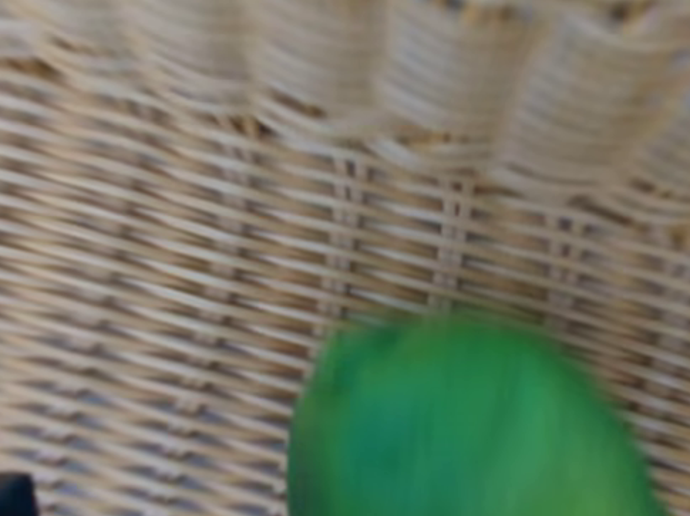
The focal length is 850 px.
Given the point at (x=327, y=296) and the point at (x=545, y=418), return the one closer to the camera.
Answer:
the point at (x=545, y=418)
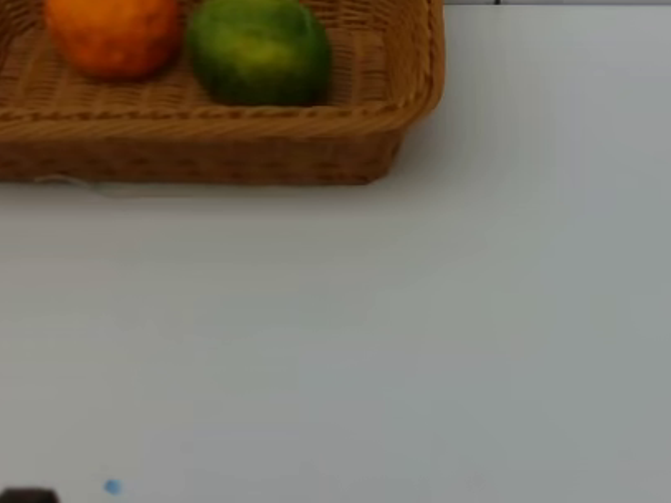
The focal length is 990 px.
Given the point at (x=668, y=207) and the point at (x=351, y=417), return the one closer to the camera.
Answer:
the point at (x=351, y=417)
